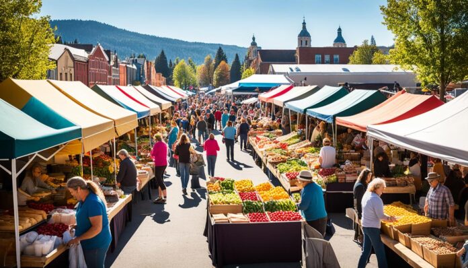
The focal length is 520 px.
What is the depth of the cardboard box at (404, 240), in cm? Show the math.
Opposite edges: (397, 230), (410, 247)
Actual size: about 32.3 cm
Size in the image = sqrt((410 - 397)^2 + (247 - 230)^2) = 21 px
Distance = focal length * actual size / size in the image = 520 * 32.3 / 21 = 799.8 cm
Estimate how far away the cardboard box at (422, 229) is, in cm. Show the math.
Opposite edges: (411, 228), (431, 228)
Actual size: about 30.8 cm
Size in the image = 431 - 411 = 20 px
Distance = focal length * actual size / size in the image = 520 * 30.8 / 20 = 800.8 cm
